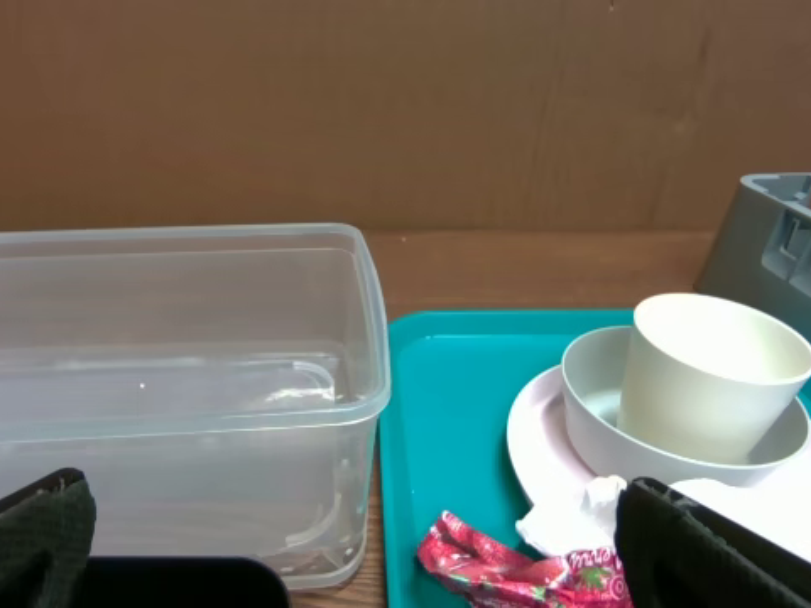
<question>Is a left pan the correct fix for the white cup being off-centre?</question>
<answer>no</answer>
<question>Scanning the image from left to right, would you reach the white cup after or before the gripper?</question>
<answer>after</answer>
